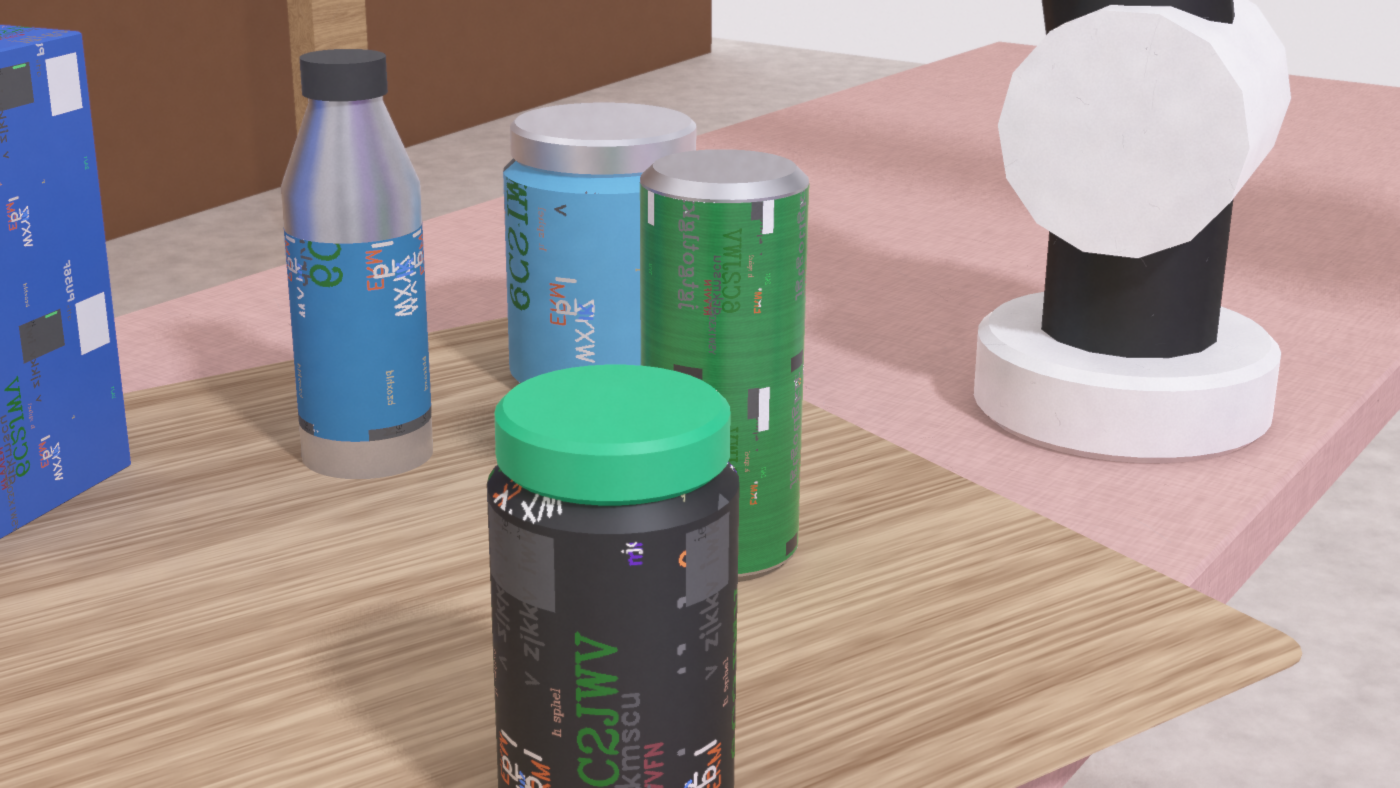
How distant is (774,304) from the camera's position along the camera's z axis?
1.804ft

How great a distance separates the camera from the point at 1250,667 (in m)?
0.534

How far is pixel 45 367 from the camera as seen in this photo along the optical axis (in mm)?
617

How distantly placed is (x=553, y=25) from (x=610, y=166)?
425.2cm

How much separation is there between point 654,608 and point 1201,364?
0.348 meters

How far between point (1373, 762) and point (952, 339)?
4.044ft

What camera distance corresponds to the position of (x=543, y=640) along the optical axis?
0.412 meters

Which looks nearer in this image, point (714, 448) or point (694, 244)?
point (714, 448)

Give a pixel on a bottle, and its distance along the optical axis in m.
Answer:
[356, 276], 0.632 m

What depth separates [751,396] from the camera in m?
0.557

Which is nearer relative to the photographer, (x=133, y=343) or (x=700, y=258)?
(x=700, y=258)

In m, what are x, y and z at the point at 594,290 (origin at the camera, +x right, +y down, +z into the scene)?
(-0.042, -0.041, 0.705)

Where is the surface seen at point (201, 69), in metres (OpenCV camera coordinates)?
(-1.041, -0.678, 3.719)

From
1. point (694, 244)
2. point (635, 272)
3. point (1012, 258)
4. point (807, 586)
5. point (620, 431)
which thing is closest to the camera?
point (620, 431)

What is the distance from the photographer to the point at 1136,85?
0.639 m

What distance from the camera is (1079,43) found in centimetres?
64.3

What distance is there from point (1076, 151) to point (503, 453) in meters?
0.325

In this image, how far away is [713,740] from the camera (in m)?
0.431

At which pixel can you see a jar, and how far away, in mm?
[579, 230], 697 mm
